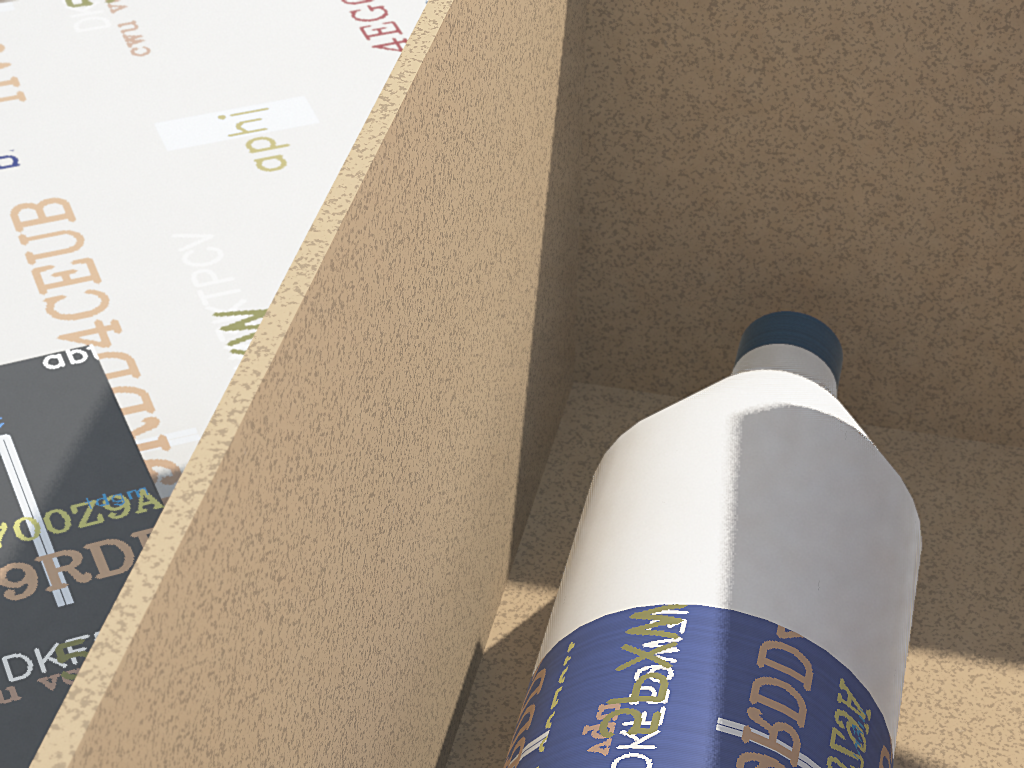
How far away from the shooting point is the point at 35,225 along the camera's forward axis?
0.808 m

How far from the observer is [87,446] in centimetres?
65.7

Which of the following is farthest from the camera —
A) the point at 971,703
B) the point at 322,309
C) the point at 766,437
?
the point at 971,703

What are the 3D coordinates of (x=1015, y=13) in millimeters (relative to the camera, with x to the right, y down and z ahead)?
(134, -99, 629)

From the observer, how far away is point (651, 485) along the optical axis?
0.574 meters

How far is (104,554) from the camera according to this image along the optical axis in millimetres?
622

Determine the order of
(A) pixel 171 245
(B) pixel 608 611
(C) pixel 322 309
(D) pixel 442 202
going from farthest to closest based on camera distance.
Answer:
(A) pixel 171 245 > (B) pixel 608 611 > (D) pixel 442 202 > (C) pixel 322 309

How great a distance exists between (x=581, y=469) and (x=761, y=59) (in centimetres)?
13.5

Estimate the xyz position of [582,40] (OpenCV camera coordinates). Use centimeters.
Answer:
(2.0, -9.6, 65.7)

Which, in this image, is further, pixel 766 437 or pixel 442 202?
pixel 766 437

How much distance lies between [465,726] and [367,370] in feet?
0.619

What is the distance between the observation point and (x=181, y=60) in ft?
2.940

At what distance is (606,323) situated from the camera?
722 millimetres

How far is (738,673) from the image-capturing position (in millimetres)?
516

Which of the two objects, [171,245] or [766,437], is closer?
[766,437]

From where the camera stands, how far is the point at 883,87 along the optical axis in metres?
0.651

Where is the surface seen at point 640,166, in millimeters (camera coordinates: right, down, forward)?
(37, -63, 684)

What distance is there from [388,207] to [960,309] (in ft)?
0.922

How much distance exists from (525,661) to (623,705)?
13.2cm

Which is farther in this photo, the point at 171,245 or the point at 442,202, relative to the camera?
the point at 171,245

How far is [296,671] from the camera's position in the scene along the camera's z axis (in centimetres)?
43.7

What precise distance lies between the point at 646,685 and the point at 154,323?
0.302 m

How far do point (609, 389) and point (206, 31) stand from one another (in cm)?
27.0
